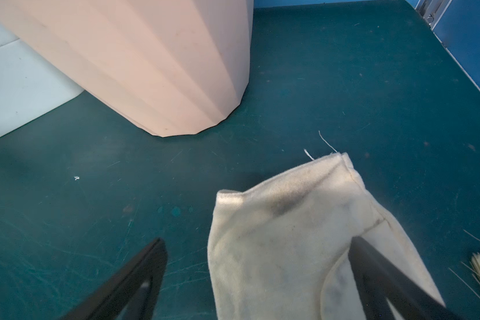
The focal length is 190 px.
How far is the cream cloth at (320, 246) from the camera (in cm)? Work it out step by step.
Actual size: about 14.8 cm
Endpoints: (210, 277), (400, 224)
Apparent size = sqrt((400 - 210)^2 + (277 - 224)^2) = 197 px
Depth = focal length * actual size / apparent size = 190 * 14.8 / 197 = 14.3 cm
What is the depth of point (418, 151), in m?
0.190
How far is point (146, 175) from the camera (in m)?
0.195
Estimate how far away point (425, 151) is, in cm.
19.0
